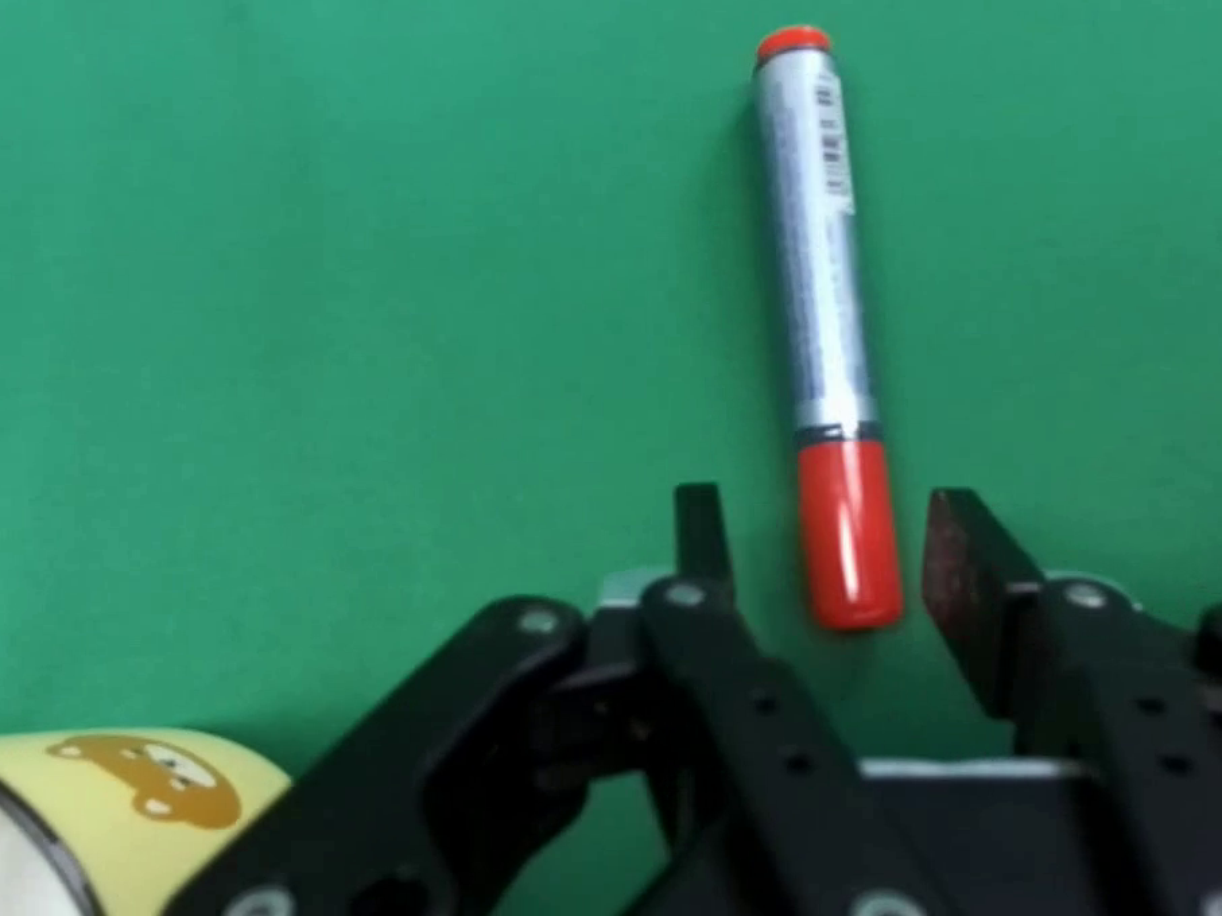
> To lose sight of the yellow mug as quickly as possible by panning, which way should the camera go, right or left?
right
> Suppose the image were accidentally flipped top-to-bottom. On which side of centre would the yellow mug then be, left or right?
left
